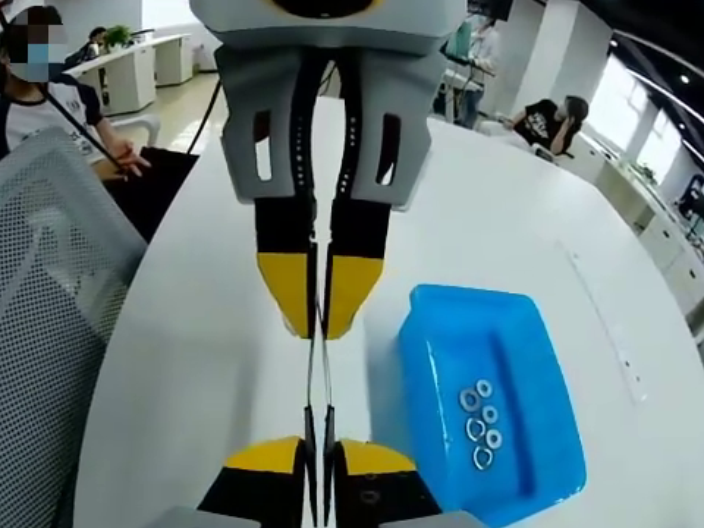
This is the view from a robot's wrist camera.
* **depth at the surface at (358, 499):** 6.2 centimetres.
* **depth at the surface at (157, 365):** 18.2 centimetres.
* **depth at the surface at (534, 415):** 19.8 centimetres.
* **depth at the surface at (492, 276):** 33.4 centimetres.
* **depth at the surface at (401, 38):** 8.0 centimetres.
* **depth at the surface at (204, 426):** 16.4 centimetres.
